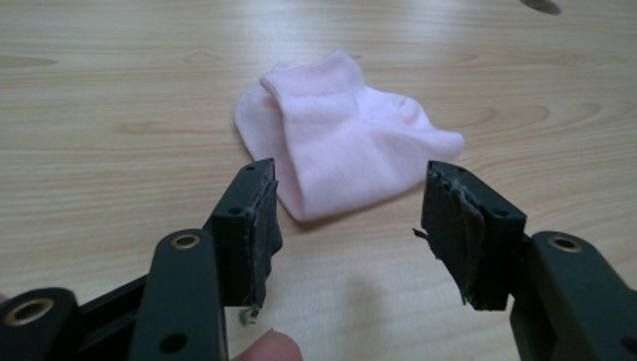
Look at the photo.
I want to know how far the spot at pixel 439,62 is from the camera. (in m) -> 0.234 metres, roughly.
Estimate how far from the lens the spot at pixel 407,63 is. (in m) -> Roughly 0.226 metres from the viewpoint.
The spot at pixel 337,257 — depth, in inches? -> I'd say 5.0 inches.
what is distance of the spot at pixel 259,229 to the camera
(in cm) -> I'd estimate 7.8 centimetres.
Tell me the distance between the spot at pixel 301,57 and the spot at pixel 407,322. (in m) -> Roughly 0.165 metres in a straight line.
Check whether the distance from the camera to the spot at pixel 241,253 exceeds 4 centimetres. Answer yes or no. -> Yes.
